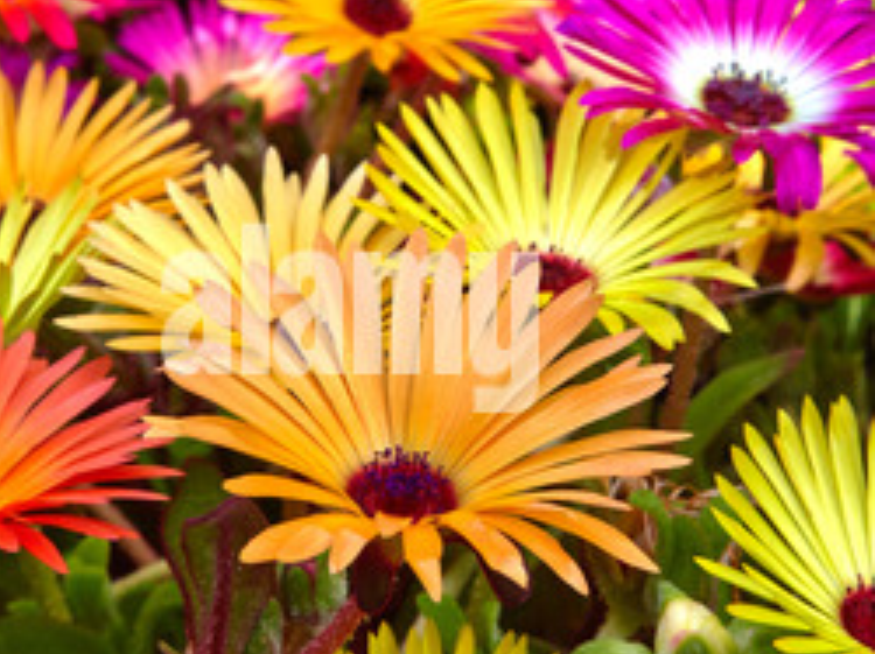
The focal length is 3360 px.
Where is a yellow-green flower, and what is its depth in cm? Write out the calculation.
Location: (568, 204)
Endpoints: (379, 134), (750, 278)
Span in pixels = sqrt((750 - 379)**2 + (278 - 134)**2) = 398 px
Physical span ~ 4.1 cm
Depth = focal length * physical span / span in pixels = 3360 * 4.1 / 398 = 34.6 cm
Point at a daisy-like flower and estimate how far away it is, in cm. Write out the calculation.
Location: (425, 414)
Endpoints: (173, 372), (677, 463)
Span in pixels = sqrt((677 - 173)**2 + (463 - 372)**2) = 512 px
Physical span ~ 4.6 cm
Depth = focal length * physical span / span in pixels = 3360 * 4.6 / 512 = 30.2 cm
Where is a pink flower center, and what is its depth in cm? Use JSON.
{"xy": [400, 487], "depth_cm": 29.5}
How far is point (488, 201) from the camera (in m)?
0.35
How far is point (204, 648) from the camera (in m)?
0.31
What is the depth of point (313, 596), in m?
0.33
